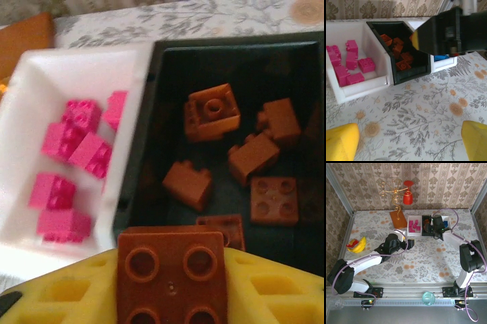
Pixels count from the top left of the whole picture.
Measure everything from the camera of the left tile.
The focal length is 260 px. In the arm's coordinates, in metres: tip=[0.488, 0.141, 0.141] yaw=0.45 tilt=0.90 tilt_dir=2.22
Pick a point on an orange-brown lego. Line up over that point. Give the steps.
Orange-brown lego: pixel (172, 277)
Going straight down, the gripper lands at: (171, 262)
Offset right in the image ≈ 0.004 m
Offset up in the image ≈ -0.005 m
Image right, in the arm's axes = (cos(yaw), sin(yaw)) = (cos(0.45), sin(0.45)) = (0.900, 0.435)
Image up, in the arm's axes = (-sin(yaw), cos(yaw)) = (-0.435, 0.900)
Move = offset right * image right + offset up * image up = 0.004 * (0.900, 0.435) + (-0.005) * (-0.435, 0.900) = (0.006, -0.003) m
New position = tip + move = (0.488, 0.141) + (0.006, -0.003) = (0.494, 0.138) m
Distance to move = sqrt(0.006^2 + (-0.003)^2) = 0.007 m
Already lined up (within 0.02 m)? 0.007 < 0.02, so yes
